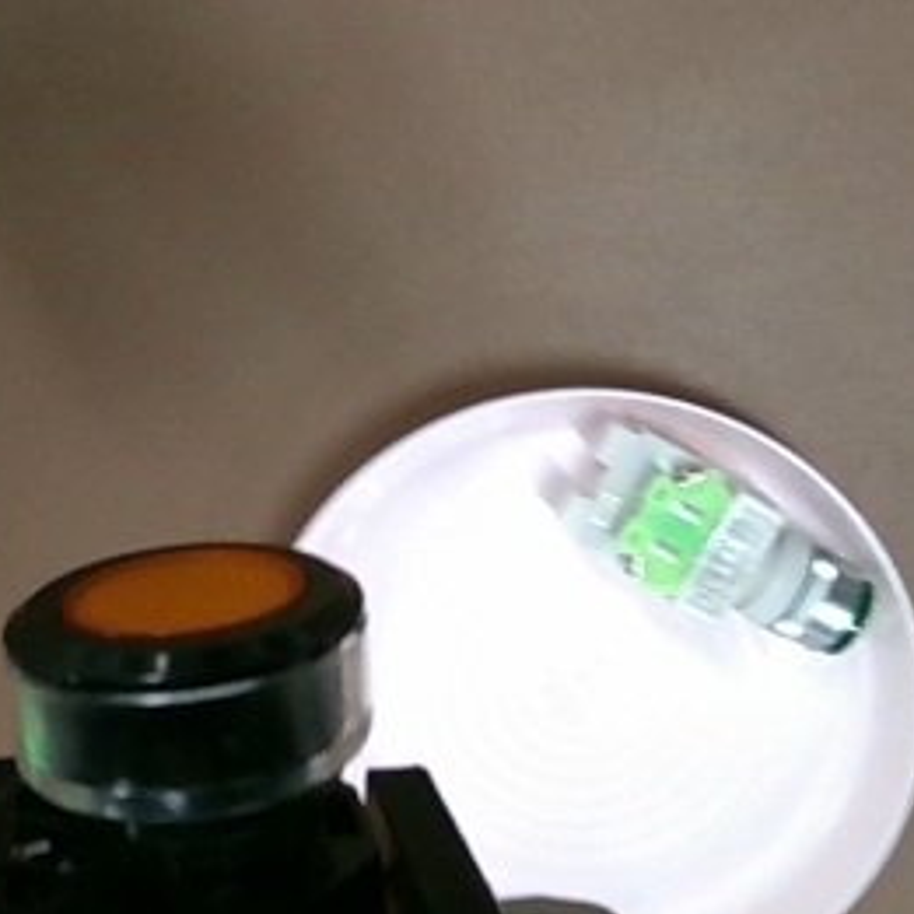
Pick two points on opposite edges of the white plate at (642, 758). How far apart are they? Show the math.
Actual size ≈ 18.1 cm
Edge pixels: (379, 458), (880, 863)
Size in pixels = √((880 − 379)² + (863 − 458)²) = 644 px
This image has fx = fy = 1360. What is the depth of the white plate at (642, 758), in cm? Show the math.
Depth = focal length × actual size ÷ size in pixels = 1360 × 18.1 ÷ 644 = 38.2 cm
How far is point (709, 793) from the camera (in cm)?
39.3
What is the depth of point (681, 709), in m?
0.390
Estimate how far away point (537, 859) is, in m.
0.400
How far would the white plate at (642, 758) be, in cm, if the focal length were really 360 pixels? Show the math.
Depth = focal length × actual size ÷ size in pixels = 360 × 18.1 ÷ 644 = 10.1 cm
